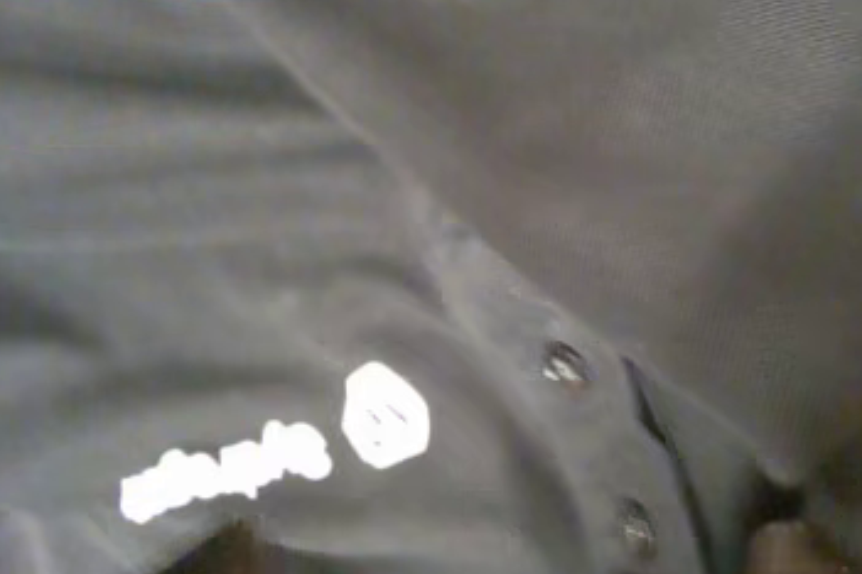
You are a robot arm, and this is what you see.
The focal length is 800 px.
> To tow the garment at (742,145) further from the centre of the photo, which side of it should the rope be tied to, left or right?
right
> If I poke the garment at (742,145) on its left side, will it slide toward the centre of the photo?
no
